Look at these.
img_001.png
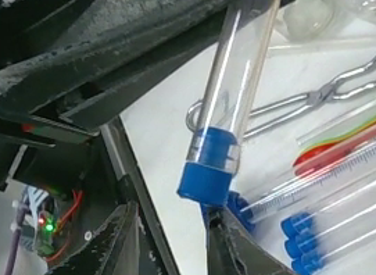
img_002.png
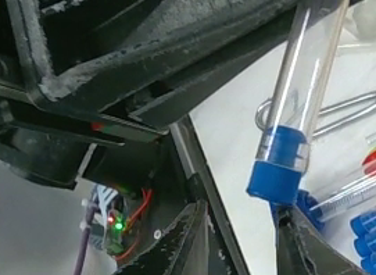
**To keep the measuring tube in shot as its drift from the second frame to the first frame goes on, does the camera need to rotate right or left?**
left

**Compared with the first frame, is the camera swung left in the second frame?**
yes

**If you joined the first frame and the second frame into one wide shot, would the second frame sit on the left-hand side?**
yes

